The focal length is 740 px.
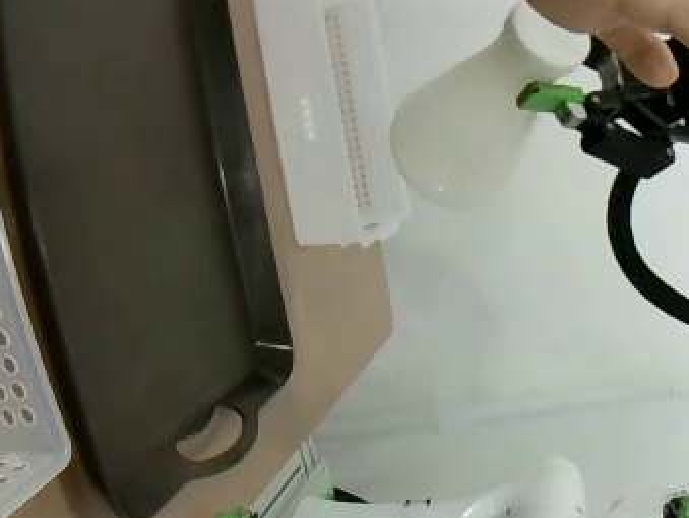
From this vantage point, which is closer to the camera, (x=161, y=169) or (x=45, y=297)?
(x=45, y=297)

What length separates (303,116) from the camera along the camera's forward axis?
73.0cm

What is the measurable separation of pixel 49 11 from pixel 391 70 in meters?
1.30

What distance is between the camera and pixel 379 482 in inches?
73.90

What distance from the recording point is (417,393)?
180.9cm

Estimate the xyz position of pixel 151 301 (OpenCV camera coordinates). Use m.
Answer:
(-0.135, 0.029, 0.503)

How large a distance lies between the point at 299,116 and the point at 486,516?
574 mm

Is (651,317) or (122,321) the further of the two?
(651,317)

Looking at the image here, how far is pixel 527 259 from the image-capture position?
1.66 m

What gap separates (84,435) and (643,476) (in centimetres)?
161.5

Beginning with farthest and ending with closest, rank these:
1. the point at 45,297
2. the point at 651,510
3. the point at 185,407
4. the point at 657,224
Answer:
the point at 657,224 → the point at 651,510 → the point at 185,407 → the point at 45,297

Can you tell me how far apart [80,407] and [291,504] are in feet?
2.16

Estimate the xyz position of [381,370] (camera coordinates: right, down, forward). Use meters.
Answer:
(0.089, 0.278, 1.823)

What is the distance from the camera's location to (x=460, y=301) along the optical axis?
173.4 centimetres

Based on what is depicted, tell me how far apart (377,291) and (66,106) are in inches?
24.64

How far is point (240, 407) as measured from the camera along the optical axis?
1.889 feet

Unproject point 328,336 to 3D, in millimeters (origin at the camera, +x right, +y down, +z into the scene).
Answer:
(-19, 85, 815)

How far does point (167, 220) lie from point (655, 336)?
138.2 cm

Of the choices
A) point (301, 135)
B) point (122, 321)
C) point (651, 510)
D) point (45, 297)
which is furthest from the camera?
point (651, 510)

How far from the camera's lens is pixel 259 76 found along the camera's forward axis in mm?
721

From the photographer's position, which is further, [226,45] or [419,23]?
[419,23]

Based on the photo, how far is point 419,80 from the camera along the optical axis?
64.80 inches

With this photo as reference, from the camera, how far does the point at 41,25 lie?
16.39 inches
